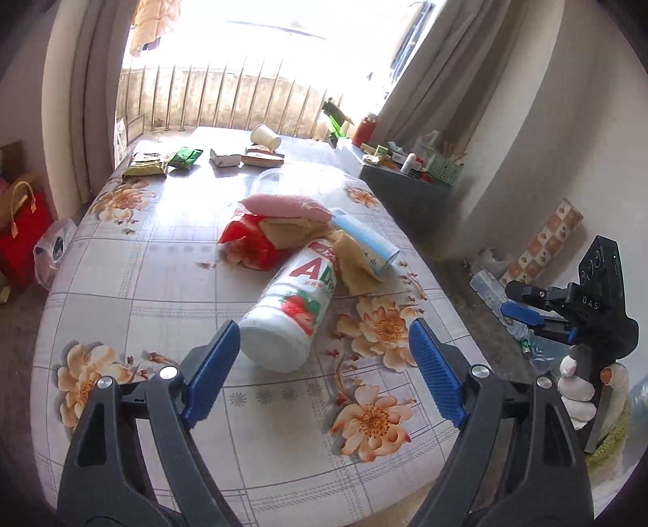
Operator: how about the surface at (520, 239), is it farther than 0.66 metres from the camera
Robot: yep
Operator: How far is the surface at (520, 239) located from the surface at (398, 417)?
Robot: 1.712 metres
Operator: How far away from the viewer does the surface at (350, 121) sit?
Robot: 1.440 metres
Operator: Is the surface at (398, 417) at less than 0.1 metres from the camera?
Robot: nope
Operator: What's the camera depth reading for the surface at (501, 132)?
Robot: 0.935 metres
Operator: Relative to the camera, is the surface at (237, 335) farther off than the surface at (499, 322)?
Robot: nope
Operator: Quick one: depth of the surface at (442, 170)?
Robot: 1.128 metres
